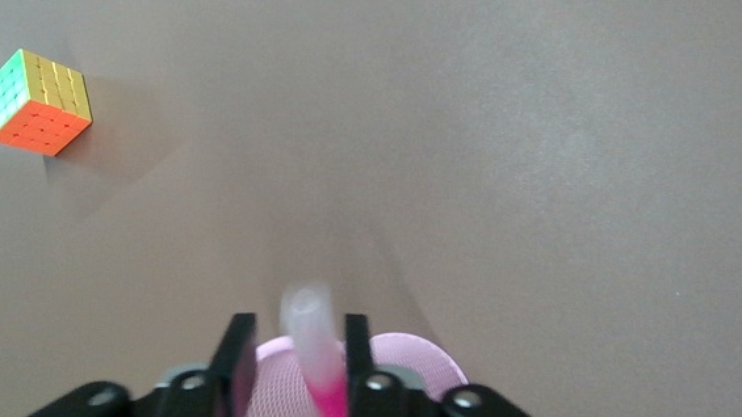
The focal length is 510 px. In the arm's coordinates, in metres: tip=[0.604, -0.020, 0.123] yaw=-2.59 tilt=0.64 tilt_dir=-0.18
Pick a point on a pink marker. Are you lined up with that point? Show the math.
Pink marker: pixel (315, 356)
Going straight down, the gripper lands at: (339, 360)
Gap right in the image ~ -0.006 m
Gap up in the image ~ 0.001 m
Image right, in the arm's axes = (cos(yaw), sin(yaw)) = (cos(-2.59), sin(-2.59)) = (-0.852, -0.524)
Image up, in the arm's axes = (-sin(yaw), cos(yaw)) = (0.524, -0.852)
Move = gap right * image right + gap up * image up = -0.006 * (-0.852, -0.524) + 0.001 * (0.524, -0.852) = (0.006, 0.002) m
Target = tip + move = (0.604, -0.020) + (0.006, 0.002) = (0.610, -0.018) m
Length of the move = sqrt(0.006**2 + 0.002**2) = 0.006 m
Lined up (within 0.02 m)? 0.006 < 0.02, so yes
